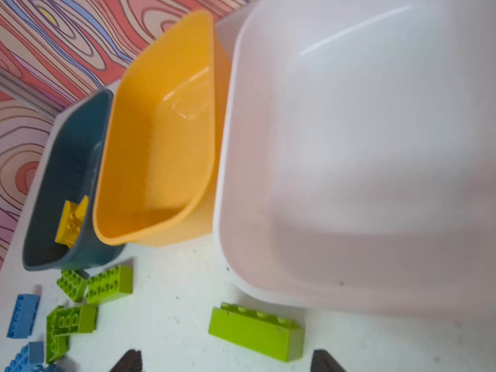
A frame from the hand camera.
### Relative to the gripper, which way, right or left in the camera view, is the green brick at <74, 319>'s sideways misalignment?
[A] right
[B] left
[B]

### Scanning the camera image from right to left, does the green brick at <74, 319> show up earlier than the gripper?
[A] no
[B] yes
[A]

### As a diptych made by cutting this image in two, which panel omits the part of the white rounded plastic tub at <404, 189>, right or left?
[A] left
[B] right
[A]

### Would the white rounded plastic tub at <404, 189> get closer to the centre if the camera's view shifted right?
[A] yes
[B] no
[A]

